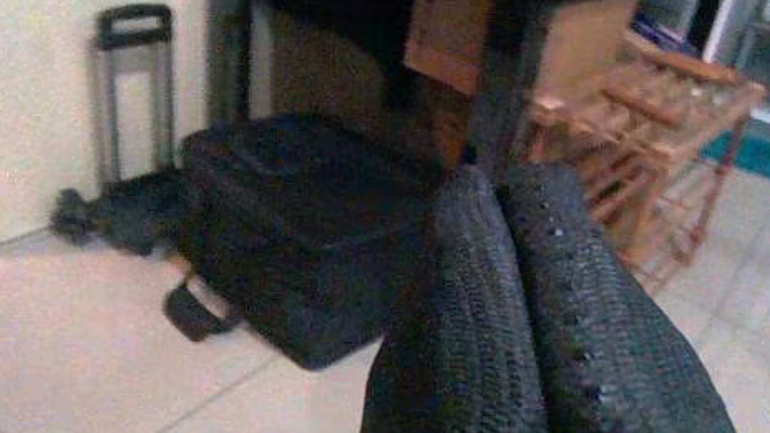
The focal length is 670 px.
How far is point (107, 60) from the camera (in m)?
1.16
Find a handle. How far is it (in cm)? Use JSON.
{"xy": [108, 40], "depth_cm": 115.3}
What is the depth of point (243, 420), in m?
0.93
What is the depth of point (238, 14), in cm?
129.7
